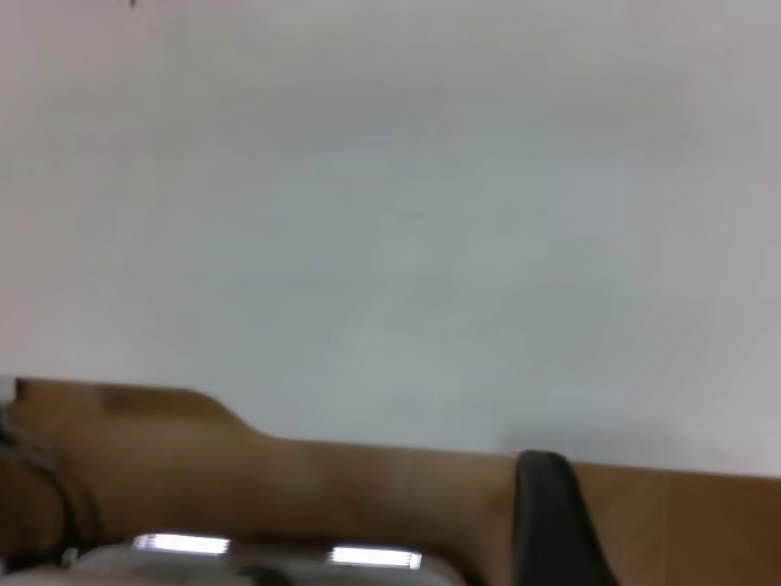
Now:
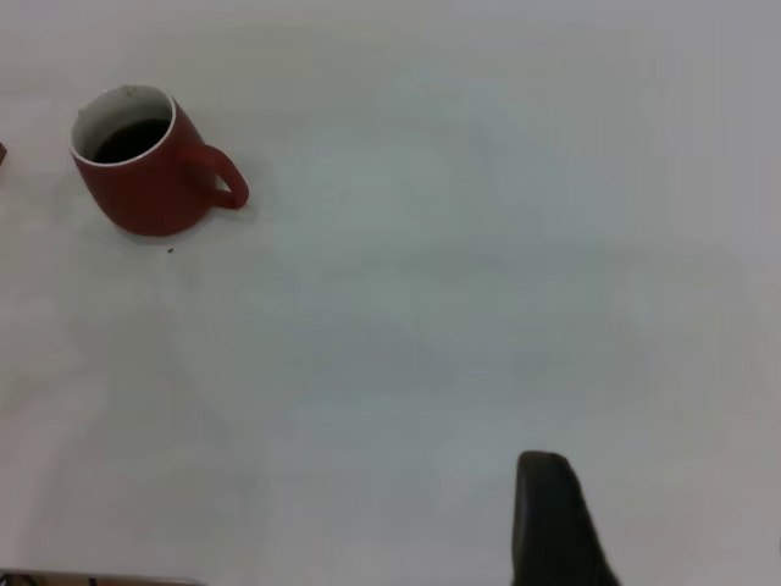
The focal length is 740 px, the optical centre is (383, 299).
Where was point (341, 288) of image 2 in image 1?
[352, 70]
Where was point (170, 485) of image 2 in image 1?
[175, 295]
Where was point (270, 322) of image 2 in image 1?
[271, 112]
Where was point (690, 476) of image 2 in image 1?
[733, 295]
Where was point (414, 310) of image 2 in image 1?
[438, 99]
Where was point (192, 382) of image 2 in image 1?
[188, 182]
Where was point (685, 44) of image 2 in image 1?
out of view
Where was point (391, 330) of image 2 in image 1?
[410, 123]
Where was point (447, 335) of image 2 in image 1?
[475, 129]
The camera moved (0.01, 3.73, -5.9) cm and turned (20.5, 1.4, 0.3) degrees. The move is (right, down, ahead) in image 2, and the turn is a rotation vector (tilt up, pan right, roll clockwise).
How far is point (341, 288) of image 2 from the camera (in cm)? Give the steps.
In image 1: (352, 70)
Lens distortion: small
Corrected for the turn = (352, 70) rotated by (-20.5, -1.4, -0.3) degrees = (335, 342)
Parallax in y = 342 − 288 = 54 px
Pixels from centre = 342 − 299 = 43 px
Depth = (focal length × move down − pixels from centre × move ahead) / parallax = (740 × 3.73 − 43 × (-5.9)) / 54 = (2760.2 − (-253.7)) / 54 = 3013.9 / 54 = 55.8 cm
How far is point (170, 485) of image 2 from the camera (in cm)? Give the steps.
In image 1: (175, 295)
Lens distortion: small
Corrected for the turn = (175, 295) rotated by (-20.5, -1.4, -0.3) degrees = (141, 573)
Parallax in y = 573 − 485 = 88 px
Pixels from centre = 573 − 299 = 274 px
Depth = (focal length × move down − pixels from centre × move ahead) / parallax = (740 × 3.73 − 274 × (-5.9)) / 88 = (2760.2 − (-1616.6)) / 88 = 4376.8 / 88 = 49.7 cm
